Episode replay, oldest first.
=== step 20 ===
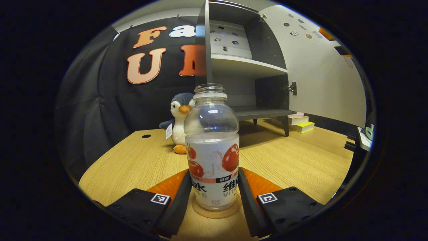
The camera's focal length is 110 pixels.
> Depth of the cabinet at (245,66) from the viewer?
About 32.3 centimetres.
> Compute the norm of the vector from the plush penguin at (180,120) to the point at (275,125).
About 54.8 centimetres.
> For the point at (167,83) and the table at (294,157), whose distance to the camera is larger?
The point at (167,83).
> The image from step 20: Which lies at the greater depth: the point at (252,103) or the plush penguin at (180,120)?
The point at (252,103).
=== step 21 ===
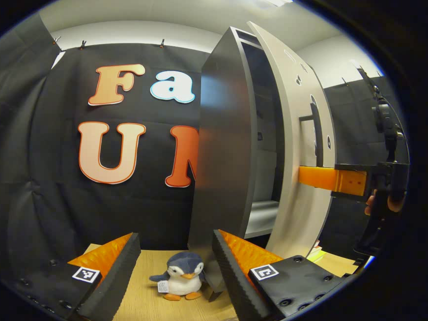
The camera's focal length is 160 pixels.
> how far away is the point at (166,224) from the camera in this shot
About 63.4 centimetres.
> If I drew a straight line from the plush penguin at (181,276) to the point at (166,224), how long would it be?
About 37.3 centimetres.
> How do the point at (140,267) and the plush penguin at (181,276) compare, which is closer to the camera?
The plush penguin at (181,276).
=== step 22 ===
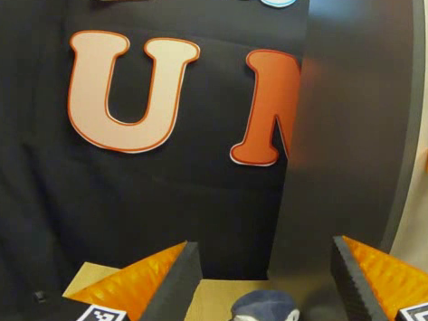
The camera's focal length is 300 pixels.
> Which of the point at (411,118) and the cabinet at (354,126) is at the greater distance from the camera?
The cabinet at (354,126).
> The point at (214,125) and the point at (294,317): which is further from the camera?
The point at (214,125).
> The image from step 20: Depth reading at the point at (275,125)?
About 58.4 centimetres.
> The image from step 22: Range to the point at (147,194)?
About 67.9 centimetres.
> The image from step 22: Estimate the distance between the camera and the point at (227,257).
About 72.3 centimetres.
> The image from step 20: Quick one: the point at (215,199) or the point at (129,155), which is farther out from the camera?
The point at (129,155).
